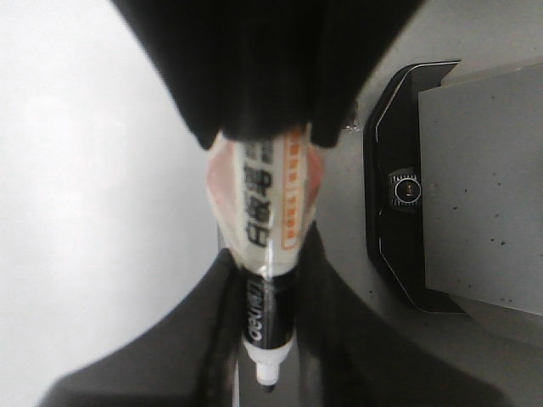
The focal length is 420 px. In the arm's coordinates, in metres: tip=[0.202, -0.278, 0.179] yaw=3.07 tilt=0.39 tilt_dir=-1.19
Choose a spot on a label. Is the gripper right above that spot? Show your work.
Label: pixel (267, 204)
Where the gripper would land: (270, 305)
Error right in the image ≈ 0.003 m
Error up in the image ≈ 0.029 m
Image right, in the arm's axes = (cos(yaw), sin(yaw)) = (cos(3.07), sin(3.07)) = (-0.997, 0.072)
Image up, in the arm's axes = (-sin(yaw), cos(yaw)) = (-0.072, -0.997)
Move = error right * image right + error up * image up = 0.003 * (-0.997, 0.072) + 0.029 * (-0.072, -0.997) = (-0.005, -0.029) m
Target = tip + move = (0.202, -0.278) + (-0.005, -0.029) = (0.197, -0.307) m
Distance to move = sqrt((-0.005)^2 + (-0.029)^2) = 0.029 m
Lined up (within 0.02 m)? 0.029 >= 0.02, so no
